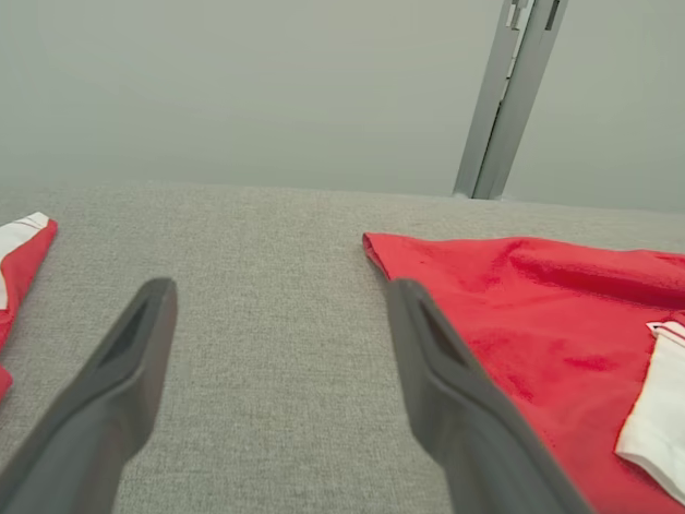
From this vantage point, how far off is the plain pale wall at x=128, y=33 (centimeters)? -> 61.9
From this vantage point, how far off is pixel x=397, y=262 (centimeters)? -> 33.4
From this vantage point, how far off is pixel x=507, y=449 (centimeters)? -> 7.3
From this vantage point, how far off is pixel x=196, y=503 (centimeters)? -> 19.4
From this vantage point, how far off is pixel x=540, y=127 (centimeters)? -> 75.8
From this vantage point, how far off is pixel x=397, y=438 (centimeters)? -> 23.5
